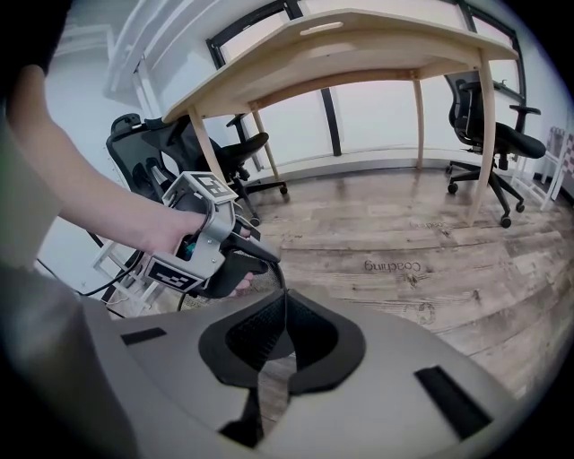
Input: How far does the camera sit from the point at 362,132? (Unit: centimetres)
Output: 102.1 cm
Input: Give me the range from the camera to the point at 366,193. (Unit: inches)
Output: 29.3 in
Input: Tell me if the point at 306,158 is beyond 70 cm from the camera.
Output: Yes
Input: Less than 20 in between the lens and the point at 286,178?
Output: No
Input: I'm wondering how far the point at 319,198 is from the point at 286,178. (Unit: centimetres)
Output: 51.9 cm
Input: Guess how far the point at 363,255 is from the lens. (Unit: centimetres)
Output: 46.6 cm
